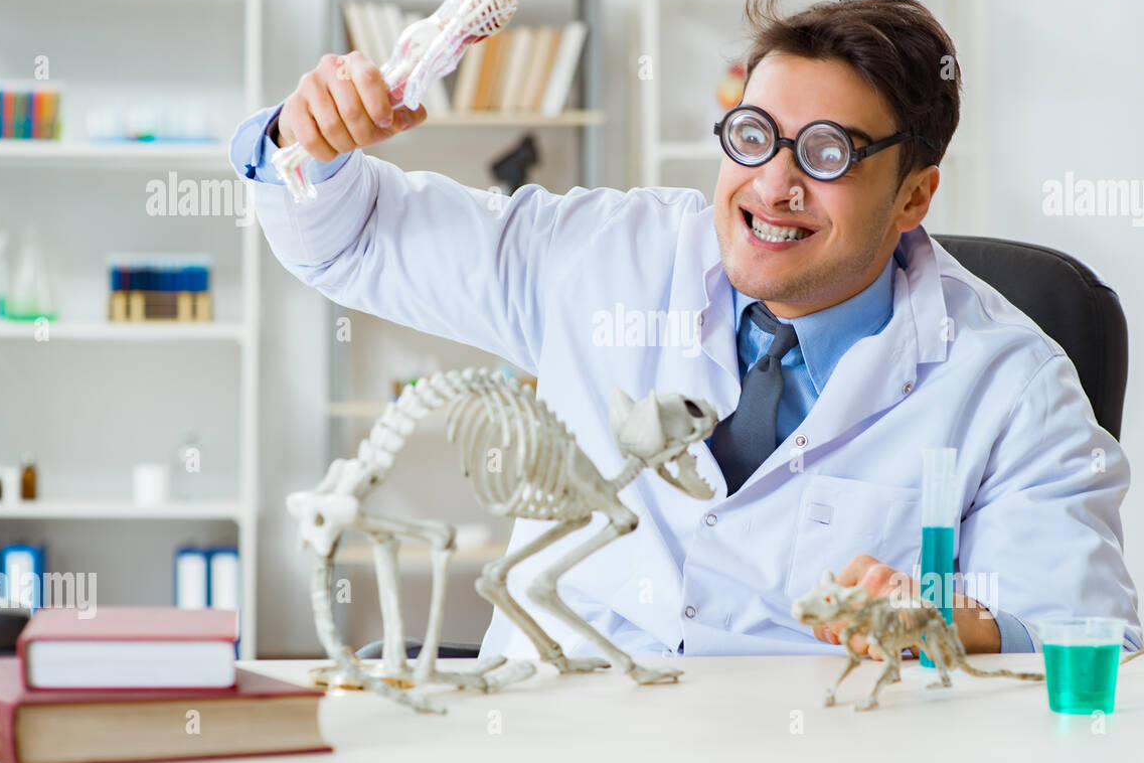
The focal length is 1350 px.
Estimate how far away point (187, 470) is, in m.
3.773
